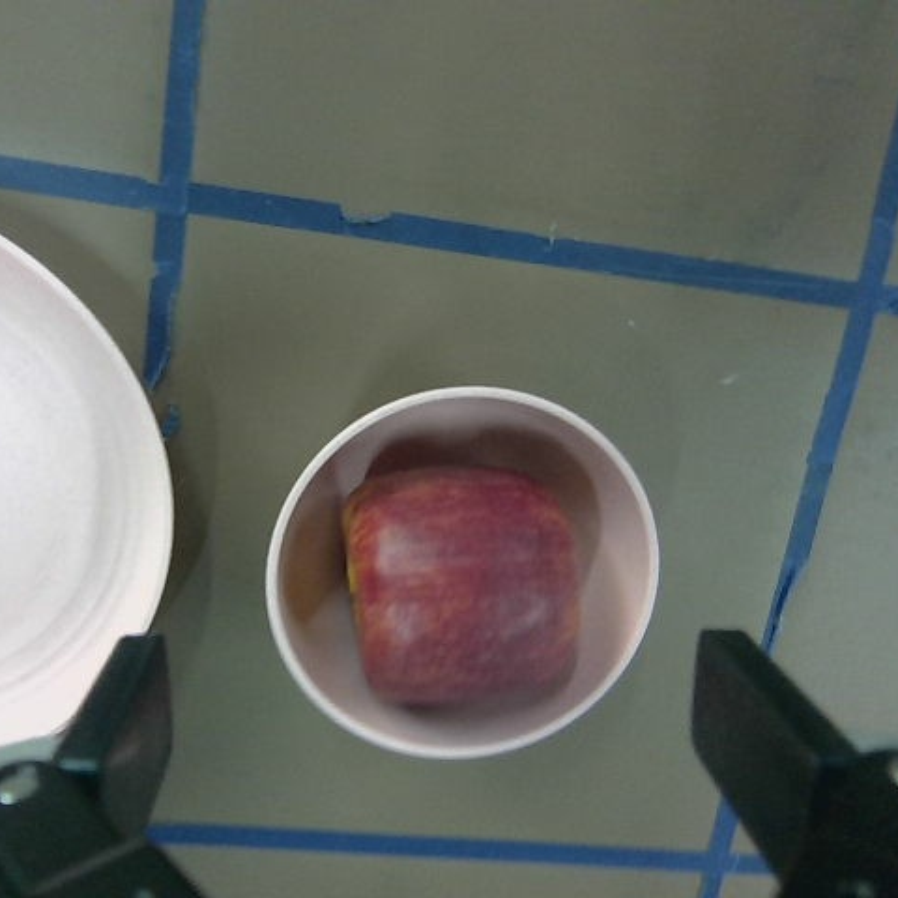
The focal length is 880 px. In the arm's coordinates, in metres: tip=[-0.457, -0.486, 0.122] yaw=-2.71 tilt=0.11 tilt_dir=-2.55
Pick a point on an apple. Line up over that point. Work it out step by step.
Apple: pixel (459, 552)
Where the gripper would land: (378, 521)
Gap right in the picture ~ 0.022 m
Gap up in the picture ~ -0.007 m
Picture right, in the arm's axes = (cos(yaw), sin(yaw)) = (cos(-2.71), sin(-2.71)) = (-0.908, -0.418)
Picture up, in the arm's axes = (-sin(yaw), cos(yaw)) = (0.418, -0.908)
Move = gap right * picture right + gap up * picture up = 0.022 * (-0.908, -0.418) + (-0.007) * (0.418, -0.908) = (-0.023, -0.003) m
New position = tip + move = (-0.457, -0.486) + (-0.023, -0.003) = (-0.480, -0.489) m
Length of the move = sqrt((-0.023)**2 + (-0.003)**2) = 0.023 m
Lined up already (within 0.02 m)? 0.023 >= 0.02, so no
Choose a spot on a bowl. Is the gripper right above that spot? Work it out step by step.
Bowl: pixel (451, 425)
Where the gripper would land: (378, 521)
Gap right in the picture ~ 0.028 m
Gap up in the picture ~ 0.021 m
Picture right, in the arm's axes = (cos(yaw), sin(yaw)) = (cos(-2.71), sin(-2.71)) = (-0.908, -0.418)
Picture up, in the arm's axes = (-sin(yaw), cos(yaw)) = (0.418, -0.908)
Move = gap right * picture right + gap up * picture up = 0.028 * (-0.908, -0.418) + 0.021 * (0.418, -0.908) = (-0.017, -0.031) m
New position = tip + move = (-0.457, -0.486) + (-0.017, -0.031) = (-0.474, -0.517) m
Length of the move = sqrt((-0.017)**2 + (-0.031)**2) = 0.035 m
Lined up (within 0.02 m)? 0.035 >= 0.02, so no
